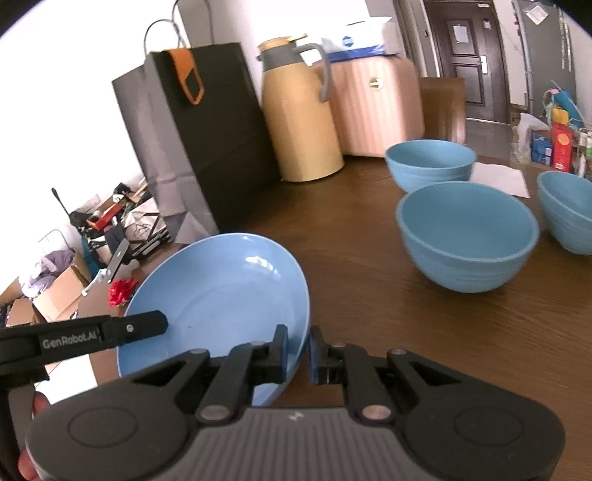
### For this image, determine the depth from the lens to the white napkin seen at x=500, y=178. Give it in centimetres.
Somewhere near 40.5 centimetres.

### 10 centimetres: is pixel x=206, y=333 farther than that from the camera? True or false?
True

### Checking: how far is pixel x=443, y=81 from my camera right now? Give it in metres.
Around 0.578 metres.

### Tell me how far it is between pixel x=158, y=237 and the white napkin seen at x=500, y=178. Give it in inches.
About 27.8 inches.

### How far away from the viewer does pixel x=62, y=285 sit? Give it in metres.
It's roughly 1.333 metres from the lens.

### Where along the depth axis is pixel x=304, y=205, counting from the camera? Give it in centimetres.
It's roughly 48.9 centimetres from the lens.

